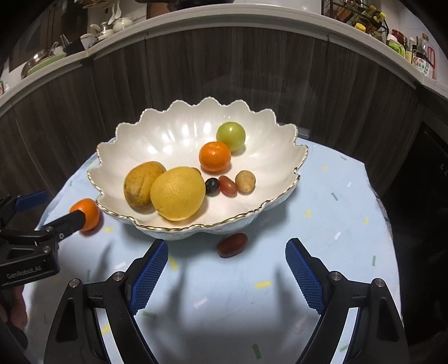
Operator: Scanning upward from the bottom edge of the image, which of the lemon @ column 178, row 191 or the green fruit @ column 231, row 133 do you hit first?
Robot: the lemon
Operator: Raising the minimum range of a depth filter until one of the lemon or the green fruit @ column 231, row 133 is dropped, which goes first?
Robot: the lemon
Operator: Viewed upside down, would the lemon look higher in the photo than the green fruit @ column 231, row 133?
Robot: yes
